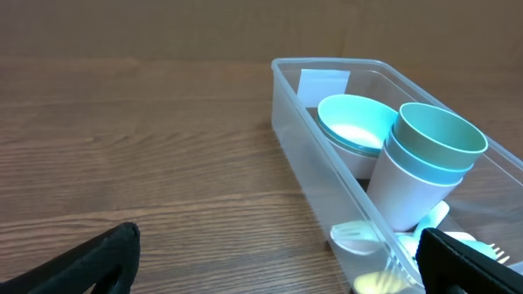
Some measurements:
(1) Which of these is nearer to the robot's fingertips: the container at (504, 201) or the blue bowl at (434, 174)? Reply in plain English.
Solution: Measured against the container at (504, 201) and the blue bowl at (434, 174), the gripper tips sit closer to the blue bowl.
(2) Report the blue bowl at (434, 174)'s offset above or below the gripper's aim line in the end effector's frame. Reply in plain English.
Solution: The up/down offset of the blue bowl at (434, 174) from the tool axis, in the gripper frame, is 5.8 cm down.
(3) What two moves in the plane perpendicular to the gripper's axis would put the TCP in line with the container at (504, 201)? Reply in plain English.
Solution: The alignment correction needed for the container at (504, 201) in the tool frame is 21.9 cm right and 10.5 cm down.
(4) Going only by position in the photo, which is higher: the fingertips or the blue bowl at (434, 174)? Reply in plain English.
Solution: In the photo, the blue bowl at (434, 174) appears higher than the fingertips.
